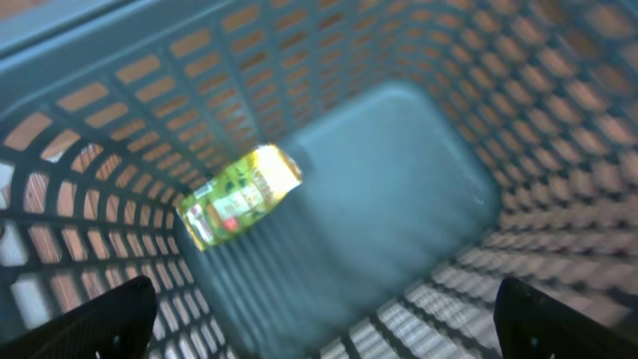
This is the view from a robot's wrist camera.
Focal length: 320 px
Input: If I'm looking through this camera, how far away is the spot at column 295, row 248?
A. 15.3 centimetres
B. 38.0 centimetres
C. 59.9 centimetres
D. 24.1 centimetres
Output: B
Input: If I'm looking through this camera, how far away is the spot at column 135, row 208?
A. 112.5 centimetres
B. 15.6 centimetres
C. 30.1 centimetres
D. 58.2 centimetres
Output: C
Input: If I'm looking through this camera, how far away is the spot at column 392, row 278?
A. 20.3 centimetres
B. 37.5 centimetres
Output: B
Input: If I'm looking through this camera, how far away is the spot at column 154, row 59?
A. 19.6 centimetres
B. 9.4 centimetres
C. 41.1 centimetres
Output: A
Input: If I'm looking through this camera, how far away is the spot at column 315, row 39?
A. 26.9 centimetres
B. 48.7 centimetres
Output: A
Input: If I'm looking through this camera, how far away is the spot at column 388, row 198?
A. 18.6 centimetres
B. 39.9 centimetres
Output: B
